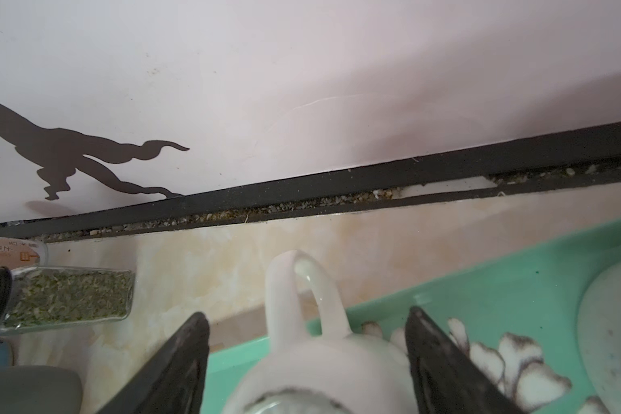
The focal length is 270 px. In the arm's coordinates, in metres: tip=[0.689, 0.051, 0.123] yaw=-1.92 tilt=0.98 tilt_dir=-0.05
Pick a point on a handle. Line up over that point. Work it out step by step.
Handle: at (288, 333)
Spot straight below the gripper: (361, 317)
Offset right in the image: about -0.012 m
Offset up in the image: about -0.003 m
Image right, in the arm's axes = (cos(yaw), sin(yaw)) = (cos(-1.92), sin(-1.92)) = (-0.342, -0.940)
Image up, in the arm's axes = (-sin(yaw), cos(yaw)) = (0.940, -0.342)
Move = offset right * image right + offset up * image up = -0.012 * (-0.342, -0.940) + (-0.003) * (0.940, -0.342) = (0.001, 0.012) m
New position = tip + move = (0.689, 0.051) + (0.001, 0.012) = (0.690, 0.063) m
Length of the move = sqrt(0.001^2 + 0.012^2) = 0.012 m
Lined up before moving (within 0.02 m)? 0.012 < 0.02, so yes
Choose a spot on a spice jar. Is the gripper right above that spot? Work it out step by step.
Spice jar: at (34, 298)
Spot straight below the gripper: (361, 317)
Offset right in the image: about -0.224 m
Offset up in the image: about 0.013 m
Image right, in the arm's axes = (cos(yaw), sin(yaw)) = (cos(-1.92), sin(-1.92)) = (-0.342, -0.940)
Image up, in the arm's axes = (-sin(yaw), cos(yaw)) = (0.940, -0.342)
Move = offset right * image right + offset up * image up = -0.224 * (-0.342, -0.940) + 0.013 * (0.940, -0.342) = (0.089, 0.206) m
New position = tip + move = (0.689, 0.051) + (0.089, 0.206) = (0.778, 0.257) m
Length of the move = sqrt(0.089^2 + 0.206^2) = 0.224 m
Lined up (within 0.02 m)? 0.224 >= 0.02, so no
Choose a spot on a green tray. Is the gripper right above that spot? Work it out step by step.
Green tray: at (519, 295)
Spot straight below the gripper: (361, 317)
Offset right in the image: about 0.087 m
Offset up in the image: about 0.010 m
Image right, in the arm's axes = (cos(yaw), sin(yaw)) = (cos(-1.92), sin(-1.92)) = (-0.342, -0.940)
Image up, in the arm's axes = (-sin(yaw), cos(yaw)) = (0.940, -0.342)
Move = offset right * image right + offset up * image up = 0.087 * (-0.342, -0.940) + 0.010 * (0.940, -0.342) = (-0.020, -0.085) m
New position = tip + move = (0.689, 0.051) + (-0.020, -0.085) = (0.669, -0.034) m
Length of the move = sqrt((-0.020)^2 + (-0.085)^2) = 0.087 m
Lined up (within 0.02 m)? 0.087 >= 0.02, so no
